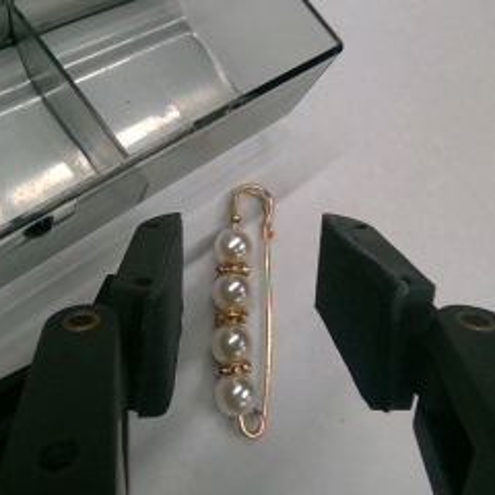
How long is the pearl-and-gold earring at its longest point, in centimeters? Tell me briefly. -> Looks like 7.4 cm.
